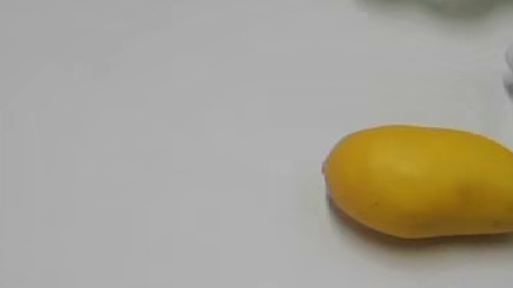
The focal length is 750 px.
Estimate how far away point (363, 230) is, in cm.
43.1
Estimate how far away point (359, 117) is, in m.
0.49
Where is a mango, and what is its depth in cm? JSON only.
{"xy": [409, 183], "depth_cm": 39.5}
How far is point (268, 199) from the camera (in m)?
0.44
